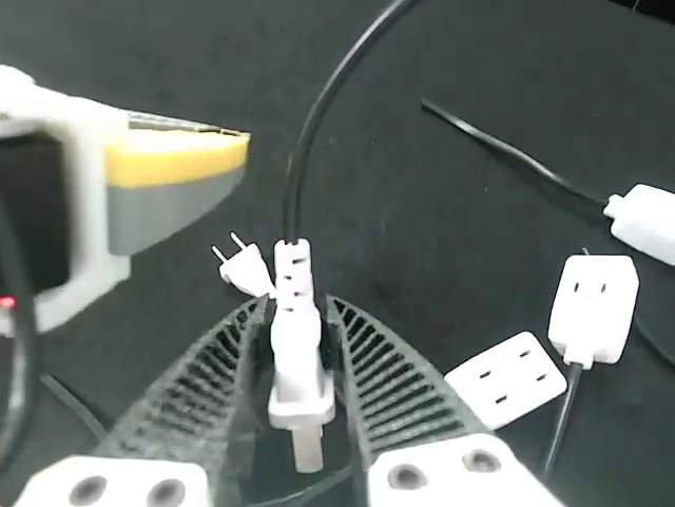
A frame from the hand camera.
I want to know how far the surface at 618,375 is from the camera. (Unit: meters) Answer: The depth is 0.228 meters.
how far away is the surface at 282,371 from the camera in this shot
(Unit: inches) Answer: 4.6 inches or so.
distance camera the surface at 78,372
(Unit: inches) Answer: Maybe 9.5 inches.
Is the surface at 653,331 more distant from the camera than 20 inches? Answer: no
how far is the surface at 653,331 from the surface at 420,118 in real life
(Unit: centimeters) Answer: That's roughly 18.2 centimeters.
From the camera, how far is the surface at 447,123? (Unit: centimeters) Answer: The depth is 31.9 centimeters.
